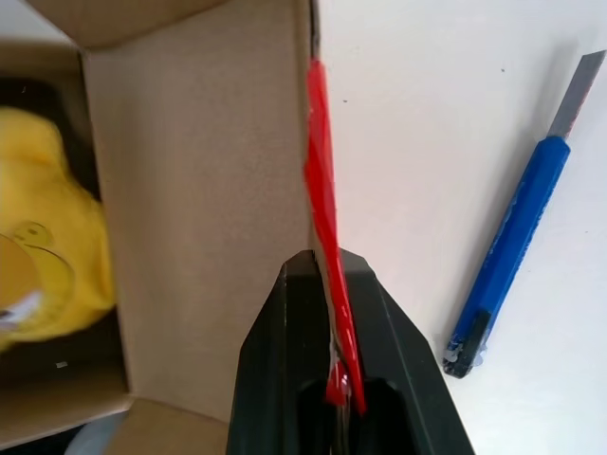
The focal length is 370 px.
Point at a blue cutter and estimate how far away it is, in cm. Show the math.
Pixel: (516, 255)
Endpoints: (454, 377), (591, 53)
Apparent size = sqrt((591 - 454)^2 + (377 - 53)^2) = 352 px
Physical size ≈ 17.5 cm
Depth = focal length * physical size / apparent size = 370 * 17.5 / 352 = 18.4 cm
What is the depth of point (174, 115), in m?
0.13
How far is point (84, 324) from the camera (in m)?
0.15
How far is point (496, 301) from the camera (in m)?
0.18
